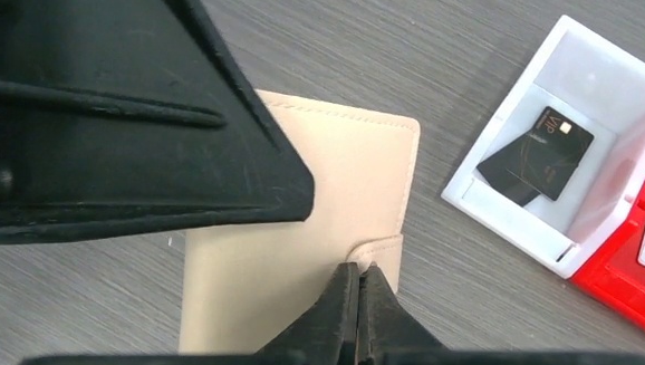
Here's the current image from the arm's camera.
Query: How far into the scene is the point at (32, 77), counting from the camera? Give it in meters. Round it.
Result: That's 0.09 m.
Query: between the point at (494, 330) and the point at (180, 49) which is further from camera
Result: The more distant is the point at (494, 330).
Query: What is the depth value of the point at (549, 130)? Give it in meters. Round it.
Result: About 0.44 m from the camera.
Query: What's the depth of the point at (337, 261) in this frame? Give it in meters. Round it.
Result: It's roughly 0.15 m from the lens.
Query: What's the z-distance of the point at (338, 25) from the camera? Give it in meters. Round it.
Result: About 0.48 m.
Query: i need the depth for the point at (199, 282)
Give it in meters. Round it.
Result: The depth is 0.12 m.
